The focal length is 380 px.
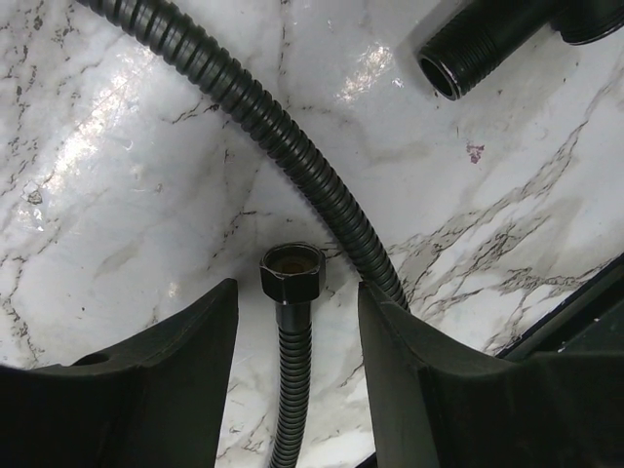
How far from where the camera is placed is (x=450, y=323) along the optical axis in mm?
189

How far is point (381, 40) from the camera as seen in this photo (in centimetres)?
12.2

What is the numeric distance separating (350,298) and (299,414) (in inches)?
2.41

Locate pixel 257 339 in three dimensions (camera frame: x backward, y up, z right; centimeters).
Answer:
(-16.8, -4.4, -2.5)

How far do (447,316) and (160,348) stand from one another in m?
0.14

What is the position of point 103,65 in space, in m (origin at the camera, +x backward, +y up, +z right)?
(-0.109, 0.050, -0.061)

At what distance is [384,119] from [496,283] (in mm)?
102

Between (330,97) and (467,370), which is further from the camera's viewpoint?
(330,97)

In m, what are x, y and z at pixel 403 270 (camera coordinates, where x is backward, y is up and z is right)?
(-0.167, -0.014, 0.039)

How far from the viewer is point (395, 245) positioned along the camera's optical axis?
160 mm

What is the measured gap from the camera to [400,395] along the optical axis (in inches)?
2.96

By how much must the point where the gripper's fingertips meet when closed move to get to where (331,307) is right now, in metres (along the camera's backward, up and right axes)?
(-0.019, -0.012, 0.014)

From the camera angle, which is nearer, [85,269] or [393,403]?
[393,403]

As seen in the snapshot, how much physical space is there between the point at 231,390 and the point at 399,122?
0.14m

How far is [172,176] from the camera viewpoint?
0.419ft

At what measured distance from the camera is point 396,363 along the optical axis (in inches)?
3.18

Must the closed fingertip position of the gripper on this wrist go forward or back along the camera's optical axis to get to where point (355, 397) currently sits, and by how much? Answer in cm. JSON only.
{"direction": "forward", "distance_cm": 5.1}

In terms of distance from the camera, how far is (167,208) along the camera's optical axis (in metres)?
0.13

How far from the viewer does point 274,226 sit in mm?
144

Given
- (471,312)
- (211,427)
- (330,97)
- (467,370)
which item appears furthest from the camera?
(471,312)

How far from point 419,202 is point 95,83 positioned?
11.8cm

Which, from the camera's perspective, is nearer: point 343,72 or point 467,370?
point 467,370

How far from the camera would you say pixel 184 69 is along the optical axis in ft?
0.35

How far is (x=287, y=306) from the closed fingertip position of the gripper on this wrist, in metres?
0.01

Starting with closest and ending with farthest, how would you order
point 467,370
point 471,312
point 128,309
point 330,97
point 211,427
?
1. point 467,370
2. point 211,427
3. point 330,97
4. point 128,309
5. point 471,312

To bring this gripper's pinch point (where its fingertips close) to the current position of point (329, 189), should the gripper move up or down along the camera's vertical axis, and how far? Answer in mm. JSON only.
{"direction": "up", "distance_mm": 35}

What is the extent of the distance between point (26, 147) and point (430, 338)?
12.8 centimetres
